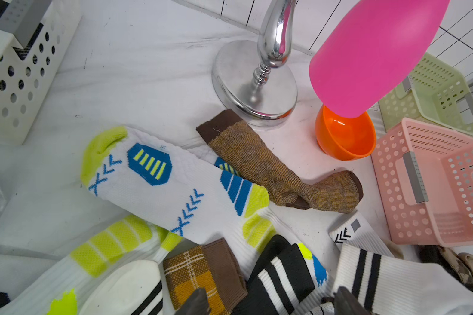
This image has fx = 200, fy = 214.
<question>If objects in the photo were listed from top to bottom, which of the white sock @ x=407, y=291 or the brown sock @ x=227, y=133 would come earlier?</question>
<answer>The brown sock.</answer>
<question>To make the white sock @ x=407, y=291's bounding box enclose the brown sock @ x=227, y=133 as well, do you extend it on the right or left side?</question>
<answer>Left.</answer>
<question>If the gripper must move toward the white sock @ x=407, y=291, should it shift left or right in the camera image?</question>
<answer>Right.</answer>
